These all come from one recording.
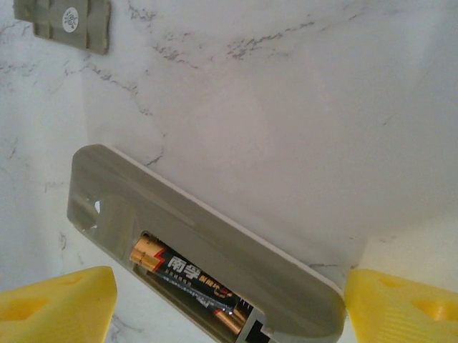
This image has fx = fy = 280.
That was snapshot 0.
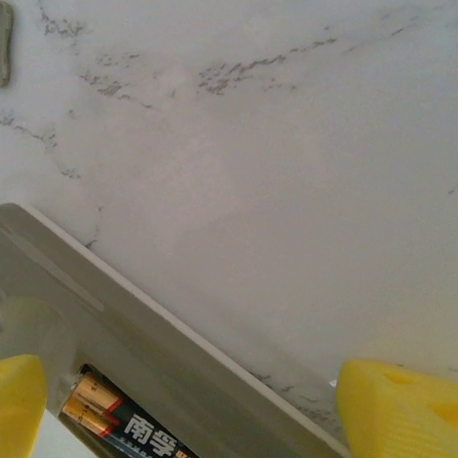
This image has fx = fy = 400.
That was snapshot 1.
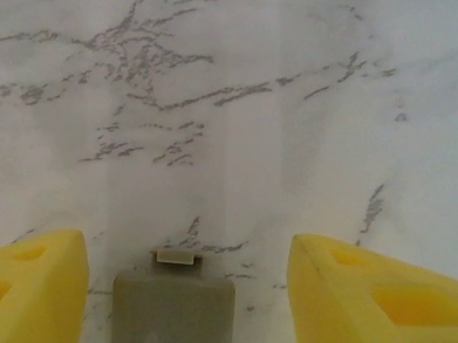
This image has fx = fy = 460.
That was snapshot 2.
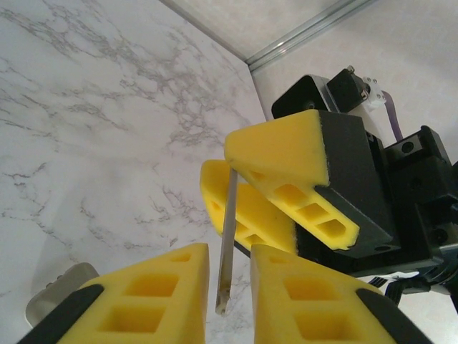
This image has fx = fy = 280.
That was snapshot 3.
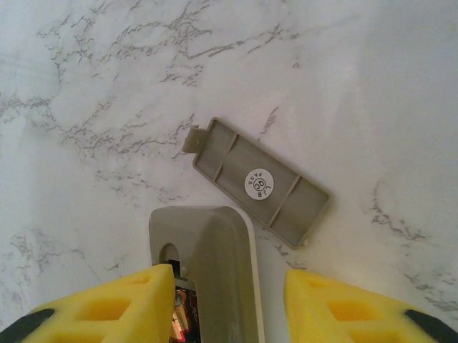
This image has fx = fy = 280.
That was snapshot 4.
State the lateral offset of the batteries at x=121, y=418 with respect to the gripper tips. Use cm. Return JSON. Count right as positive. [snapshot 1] {"right_cm": -1.7}
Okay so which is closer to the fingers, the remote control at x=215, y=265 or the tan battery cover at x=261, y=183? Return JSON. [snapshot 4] {"answer": "remote control"}
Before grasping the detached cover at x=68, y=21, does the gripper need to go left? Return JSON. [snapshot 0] {"answer": true}
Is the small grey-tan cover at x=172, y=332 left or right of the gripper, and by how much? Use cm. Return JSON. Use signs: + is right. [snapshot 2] {"right_cm": -0.3}
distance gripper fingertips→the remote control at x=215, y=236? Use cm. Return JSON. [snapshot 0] {"answer_cm": 1.7}
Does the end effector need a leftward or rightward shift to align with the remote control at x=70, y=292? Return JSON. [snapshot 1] {"answer": "left"}
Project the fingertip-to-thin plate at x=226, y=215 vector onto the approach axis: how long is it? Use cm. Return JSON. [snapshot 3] {"answer_cm": 1.1}
